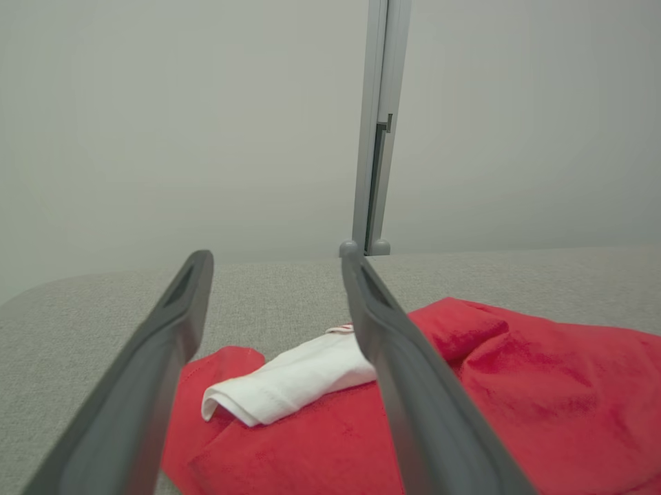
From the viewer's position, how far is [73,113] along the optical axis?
0.558m

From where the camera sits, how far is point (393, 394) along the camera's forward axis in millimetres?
72

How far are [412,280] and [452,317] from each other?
0.512 ft

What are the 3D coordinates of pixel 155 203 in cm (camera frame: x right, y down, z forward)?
(-36.3, -9.1, 66.1)

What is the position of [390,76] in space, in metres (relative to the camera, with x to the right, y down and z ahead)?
(0.105, -0.305, 0.606)

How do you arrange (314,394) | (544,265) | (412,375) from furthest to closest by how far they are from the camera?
(544,265), (314,394), (412,375)

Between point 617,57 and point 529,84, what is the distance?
0.164 metres

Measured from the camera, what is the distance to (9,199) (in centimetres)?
61.5

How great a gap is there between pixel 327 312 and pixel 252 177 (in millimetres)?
421

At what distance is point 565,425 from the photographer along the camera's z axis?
19.8cm

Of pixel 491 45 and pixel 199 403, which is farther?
pixel 491 45

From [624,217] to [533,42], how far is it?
0.459 metres

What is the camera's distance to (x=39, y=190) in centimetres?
61.6

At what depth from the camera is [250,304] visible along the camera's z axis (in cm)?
33.7

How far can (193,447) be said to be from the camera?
169mm

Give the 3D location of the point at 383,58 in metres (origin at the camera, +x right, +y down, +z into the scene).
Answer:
(0.093, -0.333, 0.595)

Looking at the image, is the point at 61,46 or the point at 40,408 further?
the point at 61,46

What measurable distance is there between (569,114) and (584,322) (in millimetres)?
527

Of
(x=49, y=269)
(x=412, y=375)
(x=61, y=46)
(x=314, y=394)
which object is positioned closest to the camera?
(x=412, y=375)

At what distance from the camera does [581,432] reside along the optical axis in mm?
198

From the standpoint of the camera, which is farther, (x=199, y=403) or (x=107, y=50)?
(x=107, y=50)

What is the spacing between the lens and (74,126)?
0.569 metres

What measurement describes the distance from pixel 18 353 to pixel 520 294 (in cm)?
48.4
